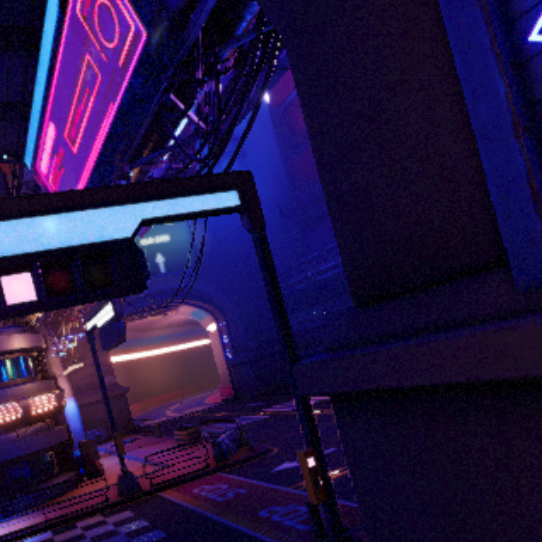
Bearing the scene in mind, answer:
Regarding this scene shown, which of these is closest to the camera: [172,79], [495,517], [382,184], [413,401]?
[495,517]

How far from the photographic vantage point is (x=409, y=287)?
22.0 ft

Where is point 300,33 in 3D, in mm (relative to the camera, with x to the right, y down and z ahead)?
(304, -2996, 7765)

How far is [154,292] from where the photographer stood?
50531 mm

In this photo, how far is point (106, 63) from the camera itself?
14.5 metres

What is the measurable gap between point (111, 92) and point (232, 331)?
40.7 meters

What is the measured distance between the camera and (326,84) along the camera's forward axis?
7477mm

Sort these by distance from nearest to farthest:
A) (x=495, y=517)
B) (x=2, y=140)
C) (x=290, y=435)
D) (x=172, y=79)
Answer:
1. (x=495, y=517)
2. (x=172, y=79)
3. (x=2, y=140)
4. (x=290, y=435)

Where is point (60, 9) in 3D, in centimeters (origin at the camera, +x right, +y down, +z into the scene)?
(-569, -683, 1504)

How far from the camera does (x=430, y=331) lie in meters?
5.95

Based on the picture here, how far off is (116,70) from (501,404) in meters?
12.6

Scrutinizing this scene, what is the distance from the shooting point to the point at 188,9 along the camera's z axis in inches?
485

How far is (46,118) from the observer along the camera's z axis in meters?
19.3

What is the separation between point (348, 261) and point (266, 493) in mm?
11479

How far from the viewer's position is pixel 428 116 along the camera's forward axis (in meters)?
6.22

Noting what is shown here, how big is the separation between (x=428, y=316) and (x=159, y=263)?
4480 cm

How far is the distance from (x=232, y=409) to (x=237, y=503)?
30014 mm

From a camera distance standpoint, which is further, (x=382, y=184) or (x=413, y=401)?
(x=382, y=184)

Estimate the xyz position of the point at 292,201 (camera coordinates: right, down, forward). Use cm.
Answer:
(157, -595, 5272)

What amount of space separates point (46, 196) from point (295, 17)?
4127mm

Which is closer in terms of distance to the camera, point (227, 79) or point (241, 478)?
point (227, 79)

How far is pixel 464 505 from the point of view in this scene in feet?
19.1

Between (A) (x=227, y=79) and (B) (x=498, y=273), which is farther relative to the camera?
(A) (x=227, y=79)
